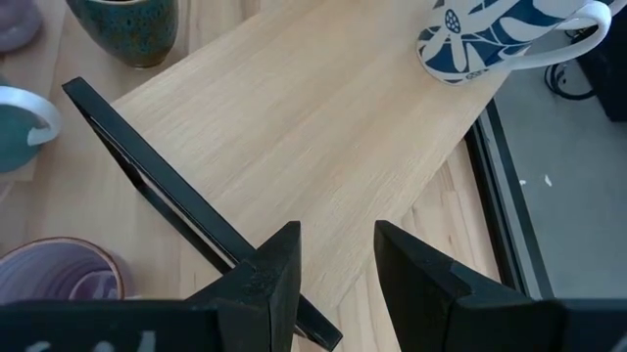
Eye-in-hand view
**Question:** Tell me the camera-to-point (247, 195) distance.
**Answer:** 0.210 m or so.

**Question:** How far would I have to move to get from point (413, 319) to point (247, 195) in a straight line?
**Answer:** roughly 0.151 m

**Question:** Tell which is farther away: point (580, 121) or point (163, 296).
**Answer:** Point (580, 121).

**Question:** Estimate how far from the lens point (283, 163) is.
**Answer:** Looks like 0.225 m.

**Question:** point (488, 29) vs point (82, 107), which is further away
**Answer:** I think point (488, 29).

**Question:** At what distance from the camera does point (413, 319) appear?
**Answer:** Point (413, 319) sits about 0.076 m away.

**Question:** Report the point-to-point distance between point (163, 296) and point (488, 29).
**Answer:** Roughly 0.360 m.

